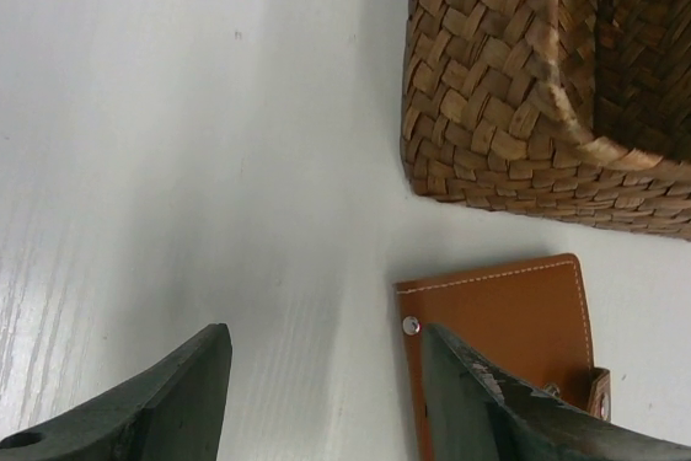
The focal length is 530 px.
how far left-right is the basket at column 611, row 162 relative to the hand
Probably 74mm right.

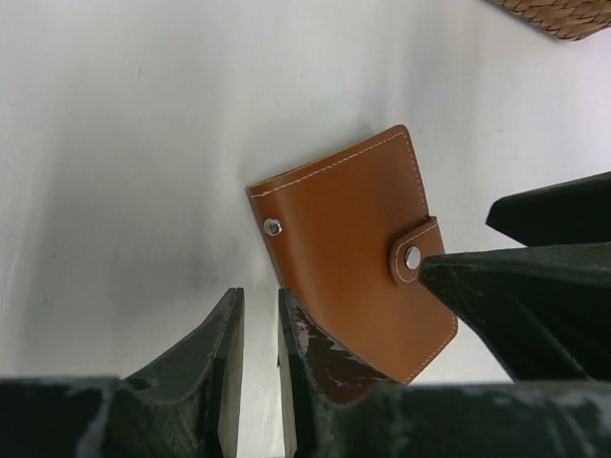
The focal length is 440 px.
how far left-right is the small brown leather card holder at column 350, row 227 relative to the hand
Probably 34mm right.

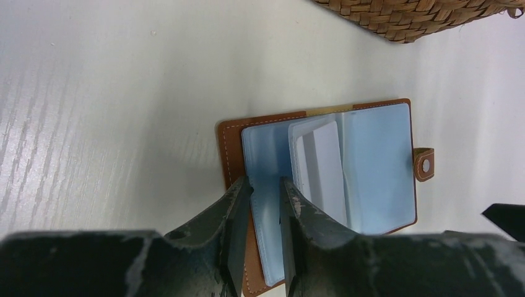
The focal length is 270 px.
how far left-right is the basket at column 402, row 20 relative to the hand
Probably 92mm right.

